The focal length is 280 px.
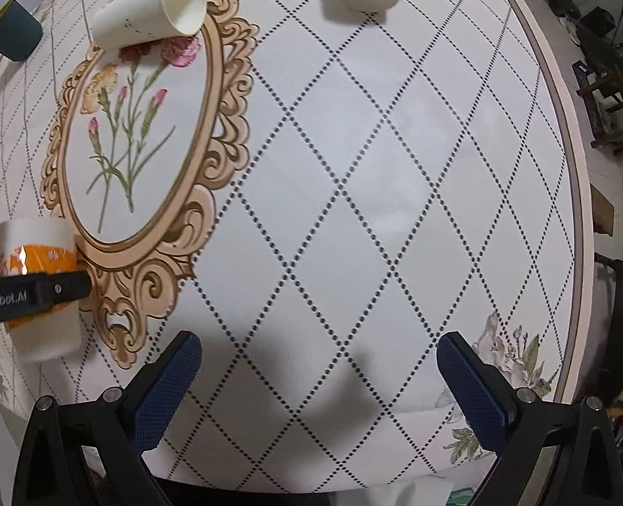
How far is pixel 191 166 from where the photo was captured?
19.0cm

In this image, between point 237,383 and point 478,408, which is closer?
point 478,408

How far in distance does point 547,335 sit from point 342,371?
0.214 meters

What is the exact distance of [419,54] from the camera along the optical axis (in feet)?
0.638

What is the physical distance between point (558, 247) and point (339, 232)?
8.91 inches

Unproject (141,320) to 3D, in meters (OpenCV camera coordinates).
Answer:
(-0.133, 0.054, 0.190)

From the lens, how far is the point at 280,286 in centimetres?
19.3

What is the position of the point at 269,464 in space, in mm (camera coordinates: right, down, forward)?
(-38, 183, 193)

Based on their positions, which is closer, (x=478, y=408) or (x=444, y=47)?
(x=478, y=408)

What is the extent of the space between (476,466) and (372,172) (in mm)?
319

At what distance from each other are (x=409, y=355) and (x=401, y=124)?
178mm

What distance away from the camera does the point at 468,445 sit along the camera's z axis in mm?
202

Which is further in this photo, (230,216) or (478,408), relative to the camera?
(230,216)

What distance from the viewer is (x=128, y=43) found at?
0.158m

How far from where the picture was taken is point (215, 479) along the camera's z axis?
0.624 ft

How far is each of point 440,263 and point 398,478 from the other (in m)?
0.209

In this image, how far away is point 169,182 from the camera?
19.0 centimetres

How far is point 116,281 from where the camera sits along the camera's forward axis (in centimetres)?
18.8

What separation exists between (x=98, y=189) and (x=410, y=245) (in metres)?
0.257

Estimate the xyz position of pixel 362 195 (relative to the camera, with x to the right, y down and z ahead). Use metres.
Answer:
(0.035, -0.041, 0.194)

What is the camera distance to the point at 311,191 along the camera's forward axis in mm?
193
